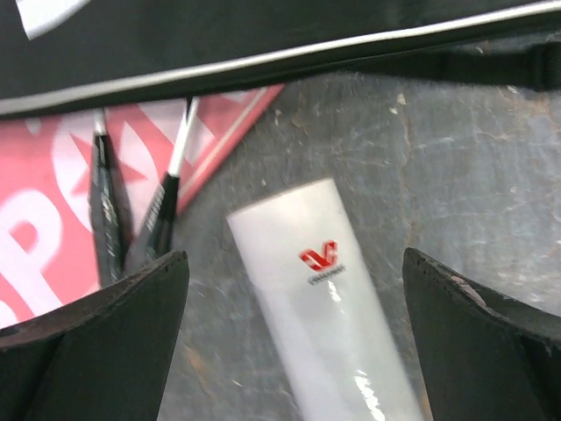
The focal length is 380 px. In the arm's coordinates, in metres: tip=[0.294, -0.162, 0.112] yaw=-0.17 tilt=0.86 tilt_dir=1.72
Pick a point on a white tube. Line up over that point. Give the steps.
White tube: at (292, 231)
Spot straight below the gripper: (339, 234)
Offset right in the image ≈ -0.024 m
Offset up in the image ≈ 0.002 m
Image right, in the arm's axes = (cos(yaw), sin(yaw)) = (cos(-0.17), sin(-0.17)) = (0.986, -0.169)
Image up, in the arm's axes = (-sin(yaw), cos(yaw)) = (0.169, 0.986)
Move = offset right × image right + offset up × image up = -0.024 × (0.986, -0.169) + 0.002 × (0.169, 0.986) = (-0.023, 0.006) m
Goal = tip + move = (0.294, -0.162) + (-0.023, 0.006) = (0.271, -0.156) m
Length of the move = √((-0.023)² + 0.006²) = 0.024 m
Lined up before moving (within 0.02 m)? 0.024 ≥ 0.02, so no
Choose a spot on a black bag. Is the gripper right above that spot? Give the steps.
Black bag: at (29, 57)
Spot straight below the gripper: (339, 234)
Offset right in the image ≈ -0.196 m
Offset up in the image ≈ 0.112 m
Image right, in the arm's axes = (cos(yaw), sin(yaw)) = (cos(-0.17), sin(-0.17)) = (0.986, -0.169)
Image up, in the arm's axes = (-sin(yaw), cos(yaw)) = (0.169, 0.986)
Move = offset right × image right + offset up × image up = -0.196 × (0.986, -0.169) + 0.112 × (0.169, 0.986) = (-0.174, 0.144) m
Goal = tip + move = (0.294, -0.162) + (-0.174, 0.144) = (0.120, -0.018) m
Length of the move = √((-0.174)² + 0.144²) = 0.226 m
Lined up (within 0.02 m)? 0.226 ≥ 0.02, so no
